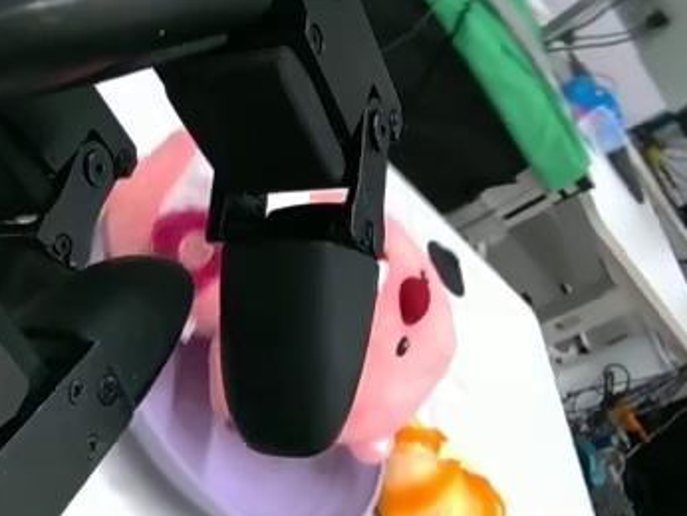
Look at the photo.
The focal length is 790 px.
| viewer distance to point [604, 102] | 58.3 in |
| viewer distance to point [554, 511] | 26.1 in |
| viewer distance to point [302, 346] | 4.5 in |
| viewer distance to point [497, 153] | 42.3 in |
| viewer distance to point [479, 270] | 31.8 in |
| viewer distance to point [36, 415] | 3.6 in |
